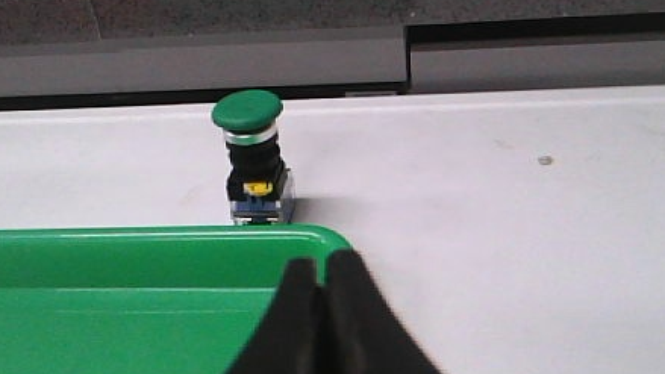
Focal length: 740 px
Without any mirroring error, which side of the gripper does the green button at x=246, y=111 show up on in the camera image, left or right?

left

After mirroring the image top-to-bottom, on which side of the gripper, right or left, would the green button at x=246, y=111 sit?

left

